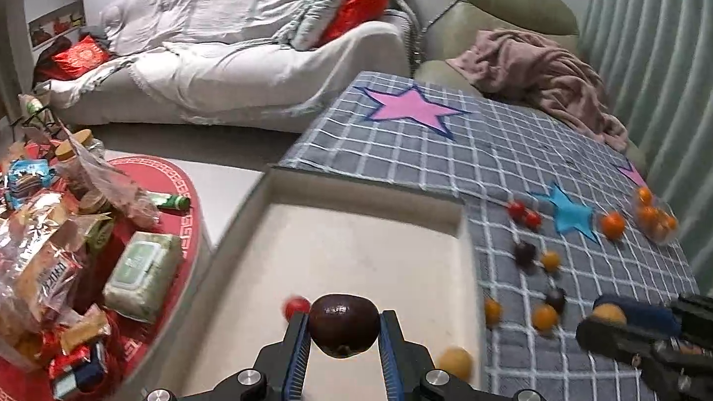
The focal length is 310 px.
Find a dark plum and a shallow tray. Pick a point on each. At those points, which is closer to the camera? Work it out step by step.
Dark plum: at (342, 324), depth ≈ 10.5 cm
Shallow tray: at (460, 220), depth ≈ 28.8 cm
Compare the depths: 10.5 < 28.8
Closer: dark plum
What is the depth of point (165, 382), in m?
0.158
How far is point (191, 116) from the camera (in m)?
1.178
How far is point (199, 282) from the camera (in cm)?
20.1
